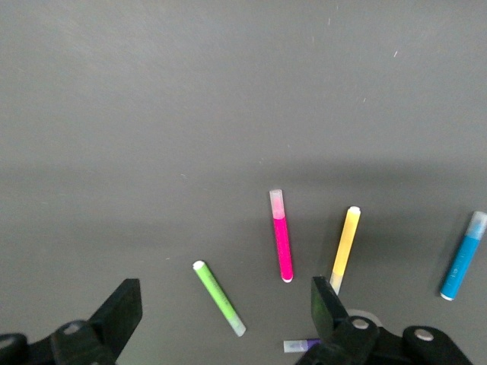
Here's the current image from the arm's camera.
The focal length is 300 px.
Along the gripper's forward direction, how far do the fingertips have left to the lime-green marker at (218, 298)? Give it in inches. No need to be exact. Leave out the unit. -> 9
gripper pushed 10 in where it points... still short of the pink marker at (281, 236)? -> no
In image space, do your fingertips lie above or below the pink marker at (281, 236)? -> below
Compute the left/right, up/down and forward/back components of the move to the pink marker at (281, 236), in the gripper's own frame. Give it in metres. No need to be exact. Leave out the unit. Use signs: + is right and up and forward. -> [0.06, -0.02, 0.22]
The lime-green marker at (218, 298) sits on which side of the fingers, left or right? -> left
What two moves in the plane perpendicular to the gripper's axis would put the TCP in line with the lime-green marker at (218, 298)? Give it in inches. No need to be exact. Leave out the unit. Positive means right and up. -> [-1, -5]
